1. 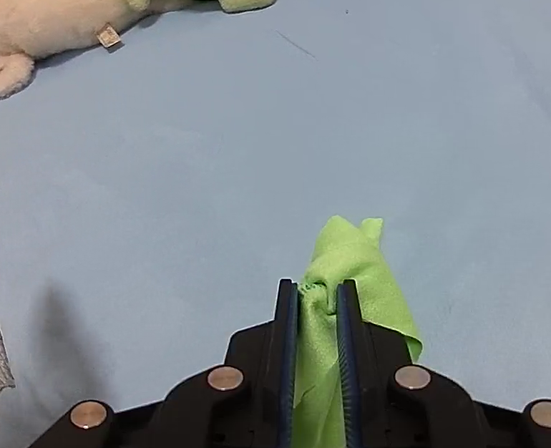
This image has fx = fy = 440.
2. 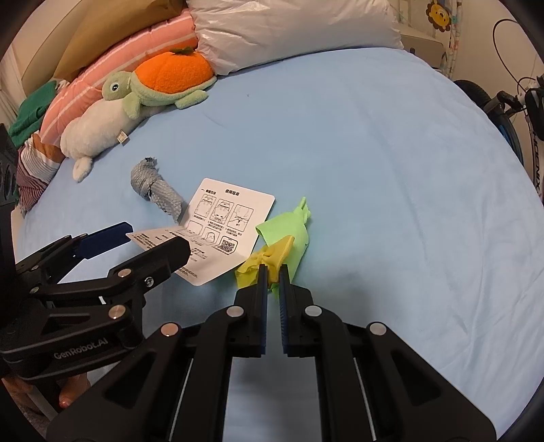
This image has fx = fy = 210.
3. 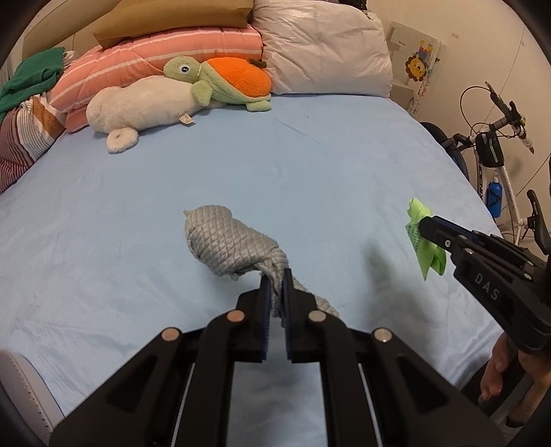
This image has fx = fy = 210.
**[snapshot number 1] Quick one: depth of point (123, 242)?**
29.1 centimeters

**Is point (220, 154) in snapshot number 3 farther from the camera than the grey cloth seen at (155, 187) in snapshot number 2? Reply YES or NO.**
YES

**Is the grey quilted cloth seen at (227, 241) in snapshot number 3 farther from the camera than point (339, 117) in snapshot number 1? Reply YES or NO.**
NO

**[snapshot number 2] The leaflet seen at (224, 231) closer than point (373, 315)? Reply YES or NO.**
NO

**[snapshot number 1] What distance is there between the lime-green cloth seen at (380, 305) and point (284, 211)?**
16.2 centimeters

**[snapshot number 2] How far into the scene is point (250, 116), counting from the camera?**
26.2 centimeters

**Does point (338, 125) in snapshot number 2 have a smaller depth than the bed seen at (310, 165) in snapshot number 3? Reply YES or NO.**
YES

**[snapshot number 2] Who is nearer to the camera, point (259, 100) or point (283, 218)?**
point (283, 218)

